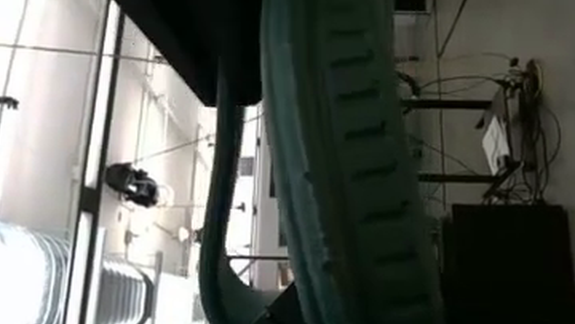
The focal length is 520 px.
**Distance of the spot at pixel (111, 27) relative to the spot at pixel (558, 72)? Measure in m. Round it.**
2.37 m.

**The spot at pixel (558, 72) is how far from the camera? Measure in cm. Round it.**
258 cm.

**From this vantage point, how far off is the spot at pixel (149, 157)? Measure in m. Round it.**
4.92 m.

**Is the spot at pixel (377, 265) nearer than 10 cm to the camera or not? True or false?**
True.

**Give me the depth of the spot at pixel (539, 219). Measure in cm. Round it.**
242 cm.

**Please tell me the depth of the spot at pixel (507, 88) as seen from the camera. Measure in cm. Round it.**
306 cm.

